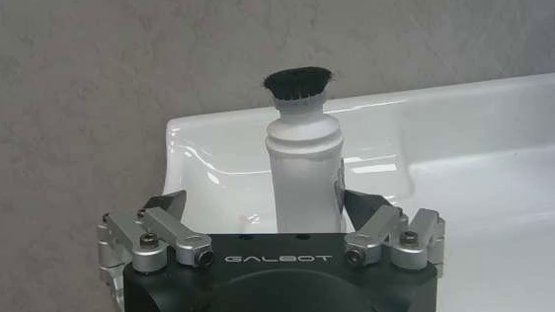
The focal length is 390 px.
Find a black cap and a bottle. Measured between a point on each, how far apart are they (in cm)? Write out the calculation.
Black cap: pixel (299, 83), depth ≈ 18.4 cm
Bottle: pixel (304, 140), depth ≈ 18.3 cm
Offset in the image plane ≈ 2.7 cm
Depth offset = 18.4 − 18.3 = 0.1 cm
Distance = √(offset in the image plane² + depth offset²) = √(2.7² + 0.1²) = 2.7 cm
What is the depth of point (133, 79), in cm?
36.4
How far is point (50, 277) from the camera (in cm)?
43.4
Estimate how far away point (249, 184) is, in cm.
34.8
